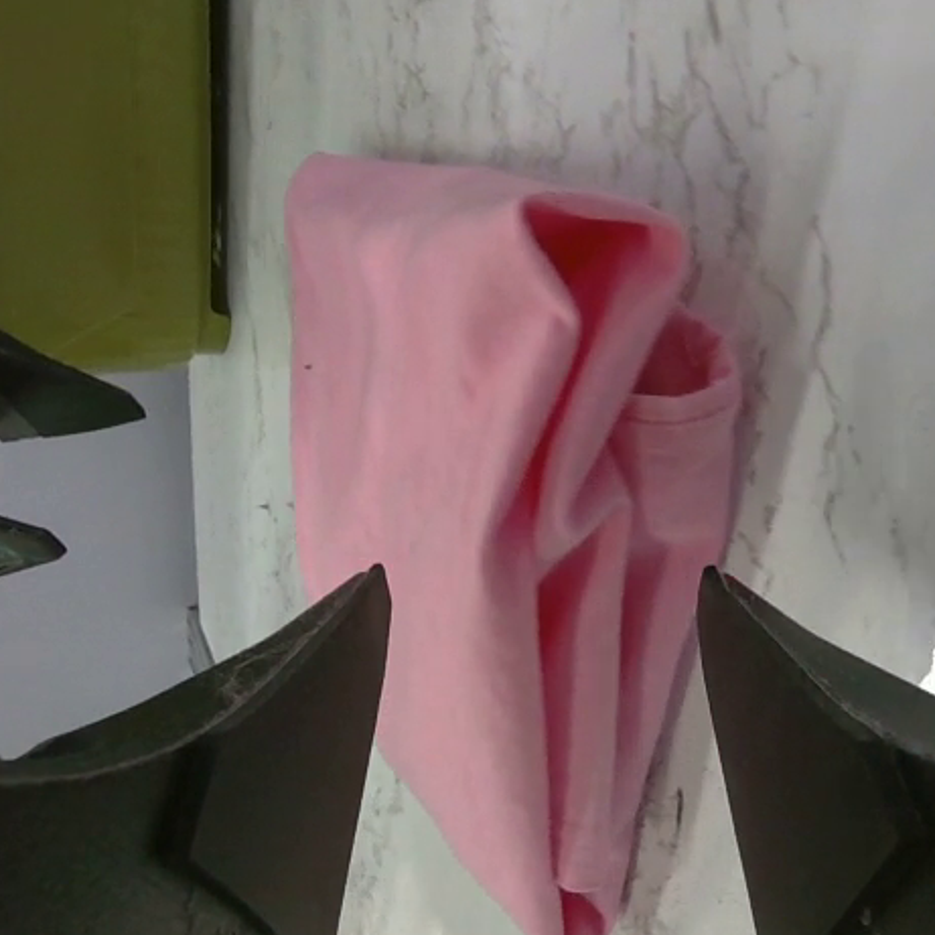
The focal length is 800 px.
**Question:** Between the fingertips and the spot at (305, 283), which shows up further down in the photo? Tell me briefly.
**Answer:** In the photo, the fingertips appear further down.

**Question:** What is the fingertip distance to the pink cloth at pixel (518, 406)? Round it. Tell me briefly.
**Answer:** The pink cloth sits 4 cm from the gripper's fingertips.

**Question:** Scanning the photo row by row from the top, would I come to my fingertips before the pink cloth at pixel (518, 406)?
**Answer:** No.

